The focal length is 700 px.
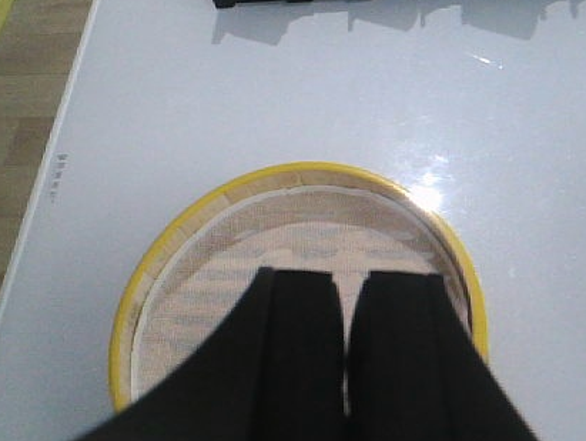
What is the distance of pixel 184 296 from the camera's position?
482 millimetres

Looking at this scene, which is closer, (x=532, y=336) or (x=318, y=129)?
(x=532, y=336)

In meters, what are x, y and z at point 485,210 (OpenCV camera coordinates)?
(0.136, -0.007, 0.485)

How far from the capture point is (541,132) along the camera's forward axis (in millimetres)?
500

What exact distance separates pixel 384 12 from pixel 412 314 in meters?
0.52

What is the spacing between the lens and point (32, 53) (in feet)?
5.96

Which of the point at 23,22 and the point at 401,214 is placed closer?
the point at 401,214

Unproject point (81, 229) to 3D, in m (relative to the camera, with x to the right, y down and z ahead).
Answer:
(-0.161, 0.006, 0.556)

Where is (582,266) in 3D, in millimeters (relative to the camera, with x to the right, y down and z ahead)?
(189, 30, 449)

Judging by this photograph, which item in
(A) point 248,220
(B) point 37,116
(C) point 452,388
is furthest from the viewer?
(B) point 37,116

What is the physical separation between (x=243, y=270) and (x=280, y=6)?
0.26 meters

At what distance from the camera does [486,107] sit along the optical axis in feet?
1.71

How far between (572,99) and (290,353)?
1.558ft

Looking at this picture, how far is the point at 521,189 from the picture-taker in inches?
19.08

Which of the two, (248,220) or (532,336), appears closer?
(532,336)

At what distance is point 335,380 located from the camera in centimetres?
8.8

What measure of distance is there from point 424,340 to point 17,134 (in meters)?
1.75

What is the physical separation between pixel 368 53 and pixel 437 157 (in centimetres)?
11.7

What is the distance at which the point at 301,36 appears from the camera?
1.946 feet

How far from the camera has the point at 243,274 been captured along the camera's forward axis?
18.99 inches

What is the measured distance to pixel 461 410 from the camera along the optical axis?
82 millimetres

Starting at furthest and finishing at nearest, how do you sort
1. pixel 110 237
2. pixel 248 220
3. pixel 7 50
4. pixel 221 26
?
1. pixel 7 50
2. pixel 221 26
3. pixel 110 237
4. pixel 248 220

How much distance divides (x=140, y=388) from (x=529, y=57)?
370 millimetres
